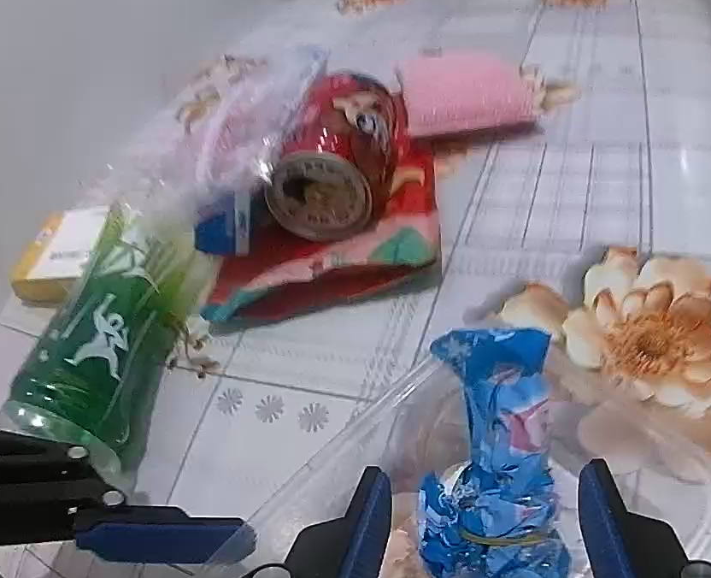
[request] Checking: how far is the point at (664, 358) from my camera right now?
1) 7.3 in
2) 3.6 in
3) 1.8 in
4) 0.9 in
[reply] 1
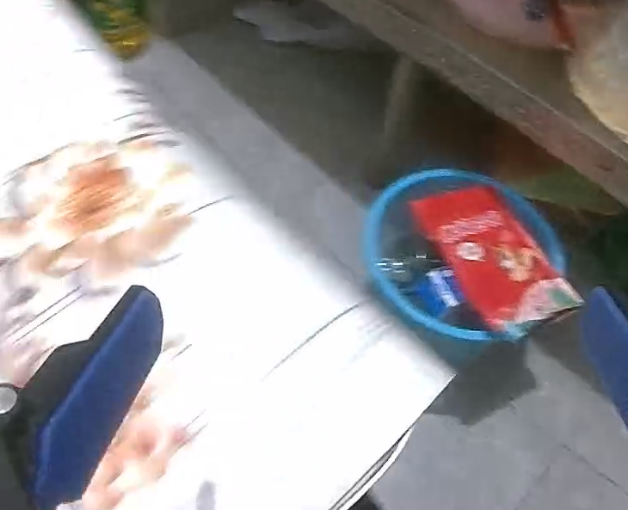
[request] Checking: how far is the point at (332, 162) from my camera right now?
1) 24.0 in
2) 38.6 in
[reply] 2
